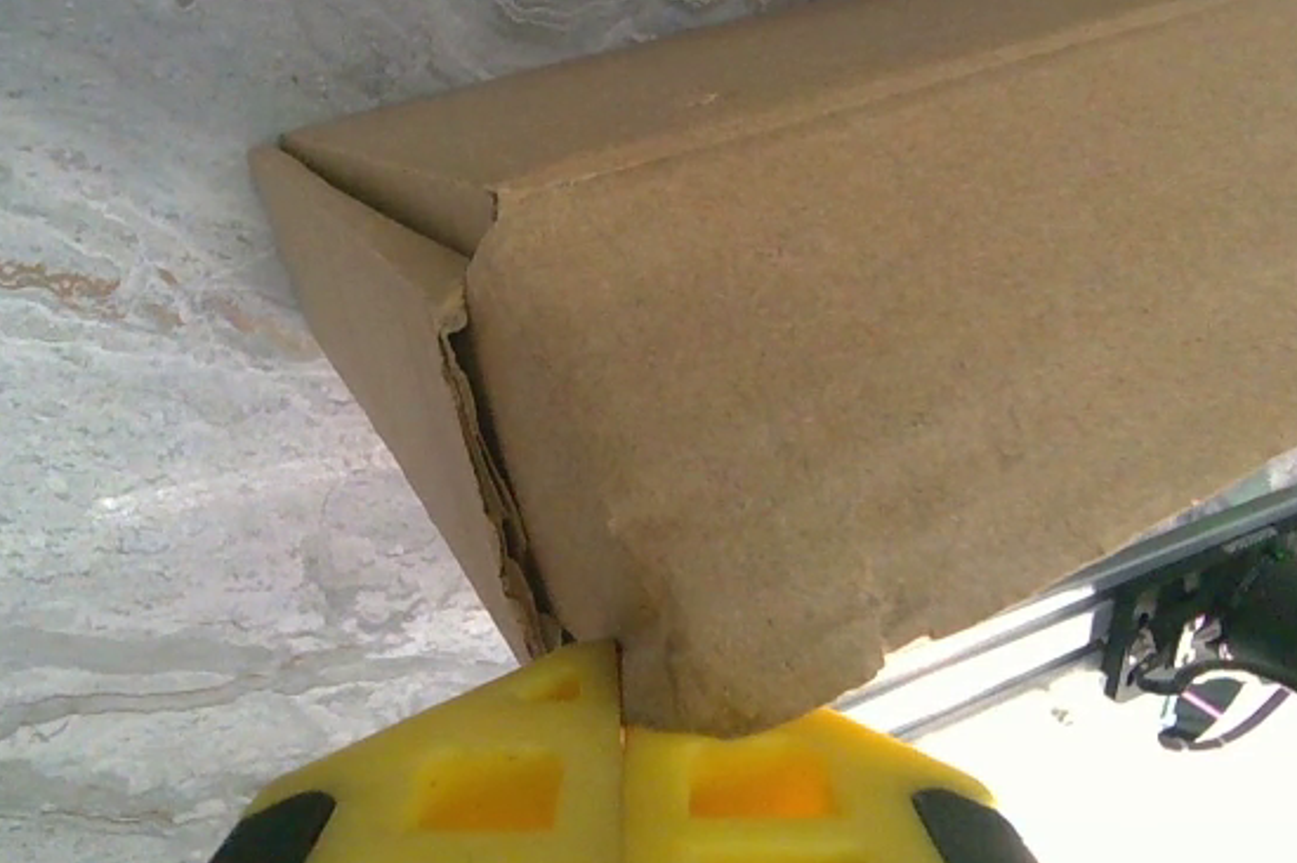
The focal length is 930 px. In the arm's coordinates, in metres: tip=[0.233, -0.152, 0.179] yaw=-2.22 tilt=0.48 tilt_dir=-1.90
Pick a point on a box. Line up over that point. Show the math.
Box: pixel (772, 340)
Going straight down, the gripper lands at: (571, 638)
Error right in the picture ≈ 0.014 m
Error up in the picture ≈ 0.036 m
Picture right, in the arm's axes = (cos(yaw), sin(yaw)) = (cos(-2.22), sin(-2.22)) = (-0.605, -0.797)
Picture up, in the arm's axes = (-sin(yaw), cos(yaw)) = (0.797, -0.605)
Move = error right × picture right + error up × picture up = 0.014 × (-0.605, -0.797) + 0.036 × (0.797, -0.605) = (0.020, -0.033) m
Goal = tip + move = (0.233, -0.152) + (0.020, -0.033) = (0.253, -0.185) m
Length of the move = √(0.020² + (-0.033)²) = 0.039 m
Lined up already (within 0.02 m)? 0.039 ≥ 0.02, so no
